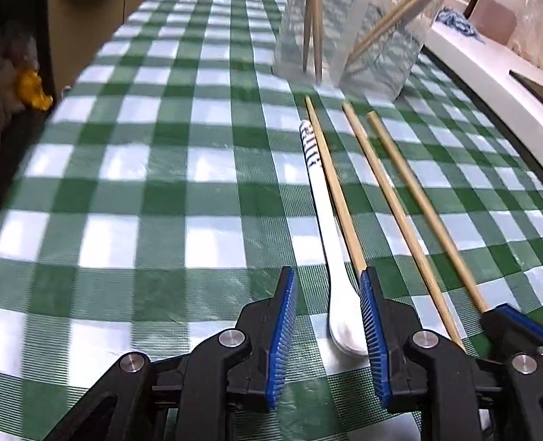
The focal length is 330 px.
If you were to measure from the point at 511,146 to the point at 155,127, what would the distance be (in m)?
0.39

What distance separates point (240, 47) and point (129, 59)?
0.13m

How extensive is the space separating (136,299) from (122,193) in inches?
2.66

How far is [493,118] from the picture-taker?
0.35m

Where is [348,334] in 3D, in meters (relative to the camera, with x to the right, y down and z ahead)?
(0.034, 0.054, 0.145)

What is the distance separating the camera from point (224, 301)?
0.15 m

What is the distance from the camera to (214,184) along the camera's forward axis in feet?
0.65

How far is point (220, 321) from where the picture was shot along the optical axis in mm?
146

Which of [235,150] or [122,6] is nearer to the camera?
[235,150]

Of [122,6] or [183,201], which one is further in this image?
[122,6]

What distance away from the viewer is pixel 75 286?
0.14 m

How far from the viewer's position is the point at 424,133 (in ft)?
0.95

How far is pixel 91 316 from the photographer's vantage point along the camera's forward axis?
0.436ft

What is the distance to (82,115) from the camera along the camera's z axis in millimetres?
216

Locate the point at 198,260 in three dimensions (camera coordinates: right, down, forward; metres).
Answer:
(-0.037, 0.020, 0.164)

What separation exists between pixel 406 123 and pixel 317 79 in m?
0.10

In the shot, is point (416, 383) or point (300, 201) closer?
point (416, 383)
